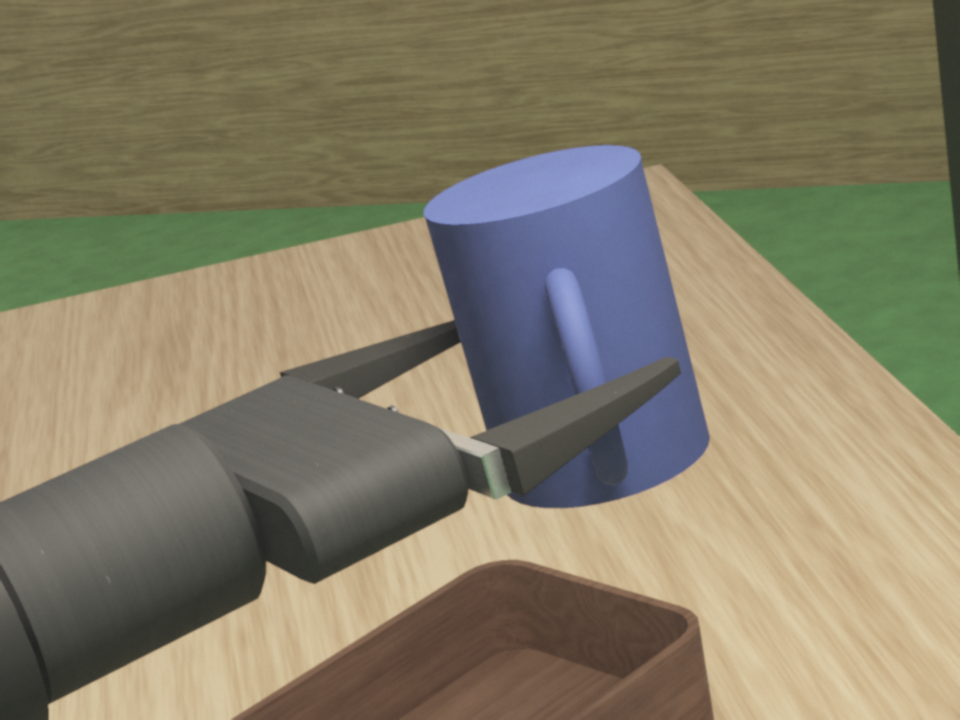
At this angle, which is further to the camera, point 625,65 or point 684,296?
point 625,65

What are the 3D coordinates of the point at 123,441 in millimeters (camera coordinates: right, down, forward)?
(-255, 58, 1427)

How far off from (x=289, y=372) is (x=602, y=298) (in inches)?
4.38

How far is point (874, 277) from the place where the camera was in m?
3.20

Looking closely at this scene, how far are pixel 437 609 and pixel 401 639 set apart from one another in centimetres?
2.7

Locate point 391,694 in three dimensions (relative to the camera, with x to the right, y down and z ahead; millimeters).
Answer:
(-44, 167, 995)

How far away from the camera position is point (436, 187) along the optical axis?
401.9cm

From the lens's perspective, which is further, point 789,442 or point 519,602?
point 789,442

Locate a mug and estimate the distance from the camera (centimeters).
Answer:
(563, 279), 58.6 centimeters

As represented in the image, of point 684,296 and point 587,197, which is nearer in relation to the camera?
point 587,197

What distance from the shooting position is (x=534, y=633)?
1036 mm

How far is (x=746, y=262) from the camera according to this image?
154.4cm

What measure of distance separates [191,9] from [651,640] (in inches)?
129.70

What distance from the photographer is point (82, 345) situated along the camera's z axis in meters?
1.64

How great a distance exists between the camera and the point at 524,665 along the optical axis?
102.8cm

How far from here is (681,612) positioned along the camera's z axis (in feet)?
3.11

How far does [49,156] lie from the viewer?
4.38 metres

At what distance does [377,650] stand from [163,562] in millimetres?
460
